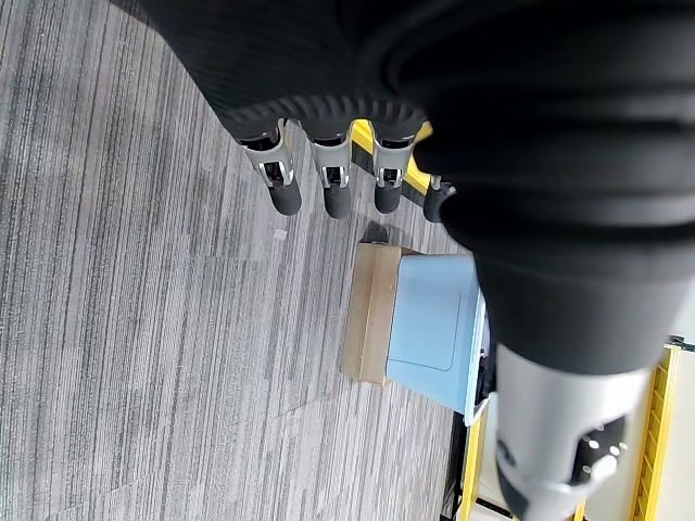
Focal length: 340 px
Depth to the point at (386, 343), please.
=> ~96 cm
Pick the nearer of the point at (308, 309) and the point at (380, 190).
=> the point at (380, 190)
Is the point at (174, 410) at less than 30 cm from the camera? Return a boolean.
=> false
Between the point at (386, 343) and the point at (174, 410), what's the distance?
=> ~54 cm
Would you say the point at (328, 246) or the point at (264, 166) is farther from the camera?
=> the point at (328, 246)
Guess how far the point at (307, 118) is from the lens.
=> ~10 cm
